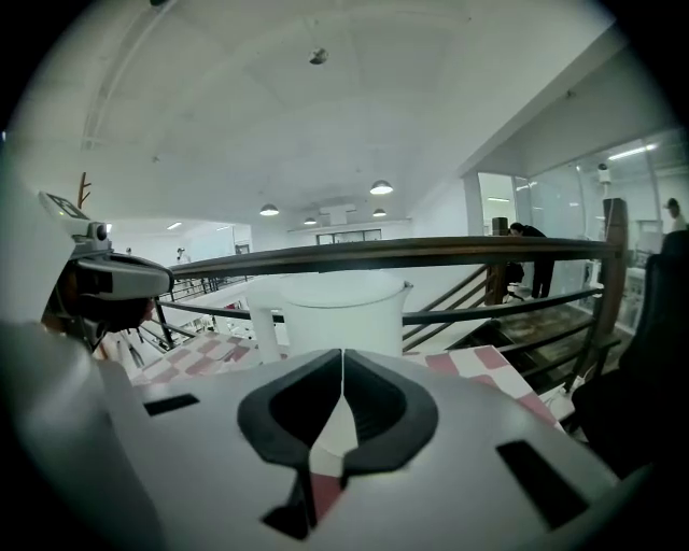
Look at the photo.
- Pick the farther one: the spot at pixel (433, 358) or the kettle at (342, 313). Tell me briefly.
- Probably the spot at pixel (433, 358).
- From the kettle at (342, 313), how far is the spot at pixel (329, 264)? Tell me briefly.
- Roughly 339 millimeters in a straight line.
- I'd like the distance from the camera to the spot at pixel (381, 316). Tell me briefly.
- Roughly 132 millimeters.
- Measured from the camera, is the spot at pixel (329, 264) farther than the spot at pixel (392, 341)? Return a boolean.
- true
- how far away is the spot at pixel (433, 358) from the spot at pixel (370, 137)
Tell me briefly.
- Approximately 4158 millimeters.
- How far is it from the spot at pixel (392, 341) over to the spot at pixel (381, 316)? Tell me briefly.
- Close to 32 millimeters.
